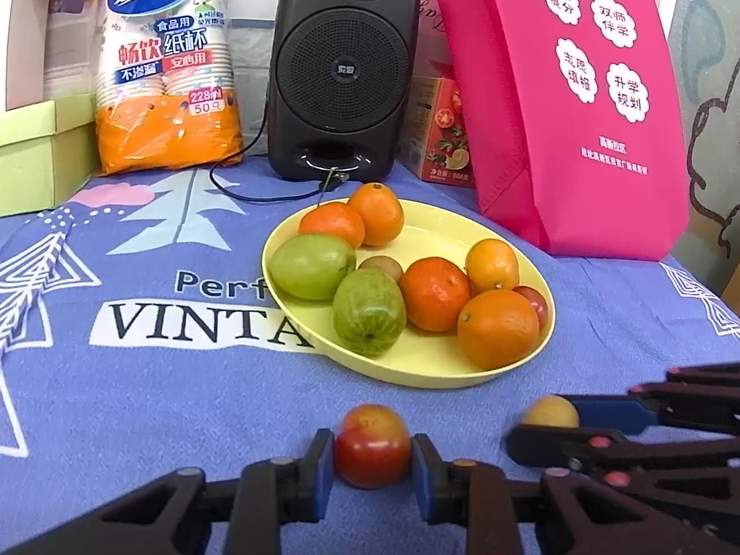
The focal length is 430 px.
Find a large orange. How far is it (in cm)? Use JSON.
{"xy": [497, 326], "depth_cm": 20.4}
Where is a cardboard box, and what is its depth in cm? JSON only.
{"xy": [52, 132], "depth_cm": 23.4}
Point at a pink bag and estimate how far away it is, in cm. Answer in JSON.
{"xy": [563, 70], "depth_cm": 31.1}
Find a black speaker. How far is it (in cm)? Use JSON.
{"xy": [344, 36], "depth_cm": 29.6}
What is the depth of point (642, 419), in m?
0.163
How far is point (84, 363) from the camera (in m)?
0.169
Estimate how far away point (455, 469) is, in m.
0.110
